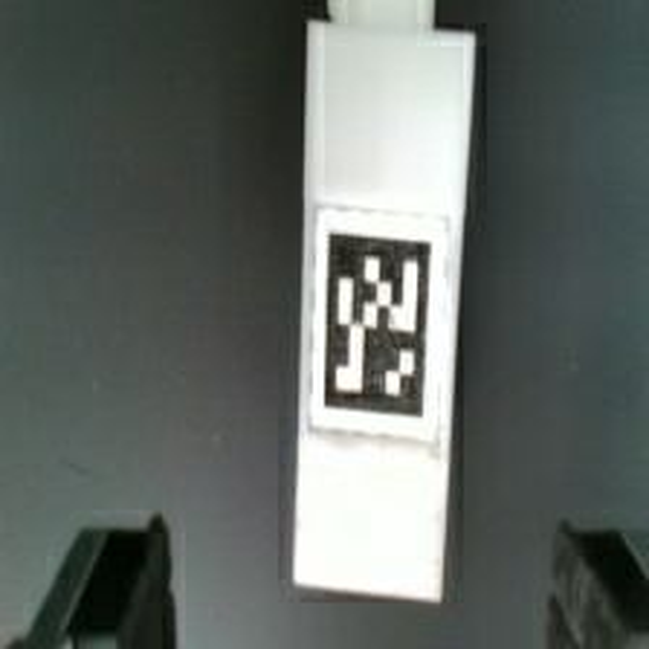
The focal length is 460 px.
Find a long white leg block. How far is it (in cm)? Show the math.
Pixel: (389, 111)
Opposite edges: (303, 310), (457, 314)
Apparent size = sqrt((457 - 303)**2 + (314 - 310)**2) = 154 px
Real size ~ 3.1 cm
Distance from the camera = focal length * real size / apparent size = 460 * 3.1 / 154 = 9.3 cm
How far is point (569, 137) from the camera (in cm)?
11.5
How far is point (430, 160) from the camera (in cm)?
8.8
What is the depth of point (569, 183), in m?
0.117
